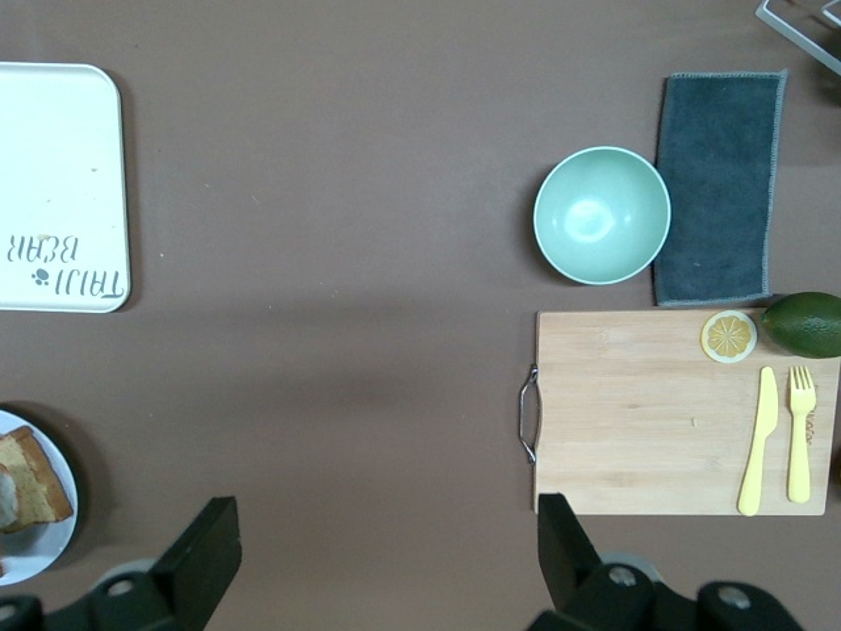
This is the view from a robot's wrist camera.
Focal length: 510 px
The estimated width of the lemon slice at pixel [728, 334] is 2.3 in.
